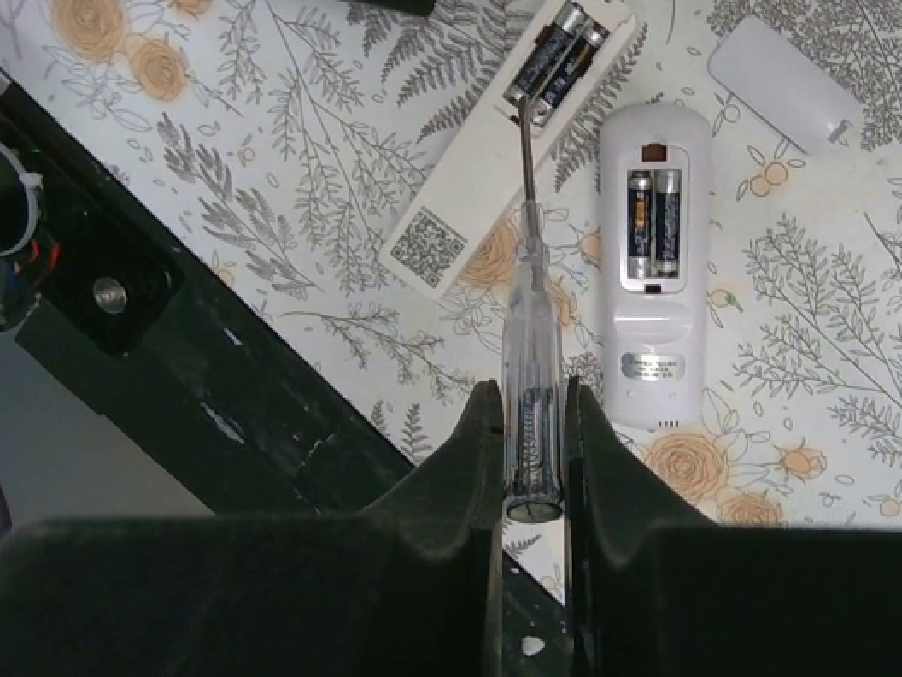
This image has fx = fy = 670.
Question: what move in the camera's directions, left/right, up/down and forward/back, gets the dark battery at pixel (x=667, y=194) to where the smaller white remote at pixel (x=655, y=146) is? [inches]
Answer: left by 0.2, up by 0.7, back by 0.2

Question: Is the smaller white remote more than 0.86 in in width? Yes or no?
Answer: Yes

